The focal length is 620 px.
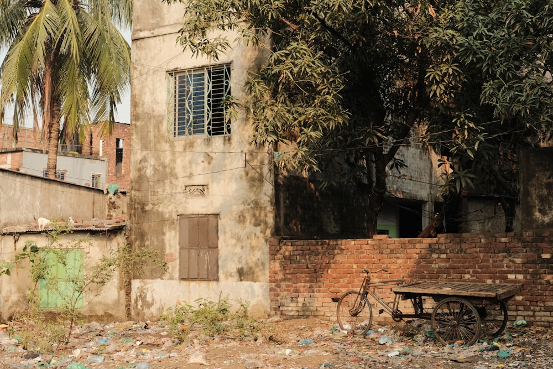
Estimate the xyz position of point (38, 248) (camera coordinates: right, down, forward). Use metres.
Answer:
(-4.48, 1.21, 11.69)

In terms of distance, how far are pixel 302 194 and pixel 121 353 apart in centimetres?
485

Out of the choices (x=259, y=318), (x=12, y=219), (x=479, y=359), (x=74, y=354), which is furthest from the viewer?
(x=12, y=219)

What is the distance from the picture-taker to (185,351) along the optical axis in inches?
376

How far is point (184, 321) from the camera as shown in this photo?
12.0m

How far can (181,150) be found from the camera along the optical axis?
42.6ft

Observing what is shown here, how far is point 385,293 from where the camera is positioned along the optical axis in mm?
10797

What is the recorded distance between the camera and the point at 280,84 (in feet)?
36.1

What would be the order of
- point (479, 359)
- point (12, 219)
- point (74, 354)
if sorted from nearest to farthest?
point (479, 359) → point (74, 354) → point (12, 219)

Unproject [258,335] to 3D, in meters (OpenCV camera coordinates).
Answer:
(-0.29, 2.42, 9.97)

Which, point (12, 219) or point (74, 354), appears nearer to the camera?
point (74, 354)

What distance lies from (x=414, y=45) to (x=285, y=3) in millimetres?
2405

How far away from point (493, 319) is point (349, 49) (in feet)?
17.5

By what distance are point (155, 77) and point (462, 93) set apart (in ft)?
21.3

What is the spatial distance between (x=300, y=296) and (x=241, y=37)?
5182 millimetres

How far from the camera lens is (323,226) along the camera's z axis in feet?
43.8

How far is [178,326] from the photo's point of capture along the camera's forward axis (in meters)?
10.5

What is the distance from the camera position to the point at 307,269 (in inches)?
451

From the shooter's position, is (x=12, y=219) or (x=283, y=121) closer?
(x=283, y=121)

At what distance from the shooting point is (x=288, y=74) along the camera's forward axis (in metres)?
10.5

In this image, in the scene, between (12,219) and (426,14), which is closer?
(426,14)

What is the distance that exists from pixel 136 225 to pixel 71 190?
3894 mm

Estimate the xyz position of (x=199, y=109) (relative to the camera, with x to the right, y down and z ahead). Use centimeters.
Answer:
(-160, -156, 1301)
